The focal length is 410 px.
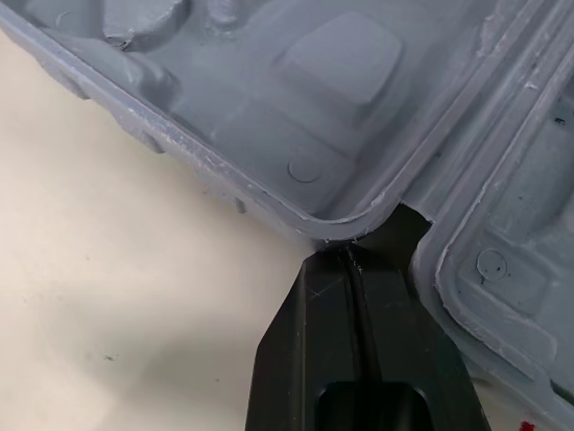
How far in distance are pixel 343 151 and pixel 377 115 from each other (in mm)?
15

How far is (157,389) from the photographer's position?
9.6cm

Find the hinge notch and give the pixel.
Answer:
(407, 222)

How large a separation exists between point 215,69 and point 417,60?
0.187 feet

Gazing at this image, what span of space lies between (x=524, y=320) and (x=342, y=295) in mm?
44

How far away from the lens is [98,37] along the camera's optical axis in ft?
0.346

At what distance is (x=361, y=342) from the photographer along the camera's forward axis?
6.3cm

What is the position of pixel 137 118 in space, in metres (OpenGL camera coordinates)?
(-0.033, 0.021, -0.090)

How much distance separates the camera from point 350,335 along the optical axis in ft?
0.202

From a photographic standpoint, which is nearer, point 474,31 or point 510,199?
point 510,199

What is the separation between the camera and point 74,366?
97mm

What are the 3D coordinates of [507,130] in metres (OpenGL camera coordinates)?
(0.052, 0.020, -0.093)

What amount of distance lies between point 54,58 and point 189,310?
0.066m

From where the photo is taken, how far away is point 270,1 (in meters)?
0.120

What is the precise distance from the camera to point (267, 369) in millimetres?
60

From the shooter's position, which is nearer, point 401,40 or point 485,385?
point 485,385

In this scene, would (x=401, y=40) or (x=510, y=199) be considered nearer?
(x=510, y=199)

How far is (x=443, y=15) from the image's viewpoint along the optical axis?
0.123 meters
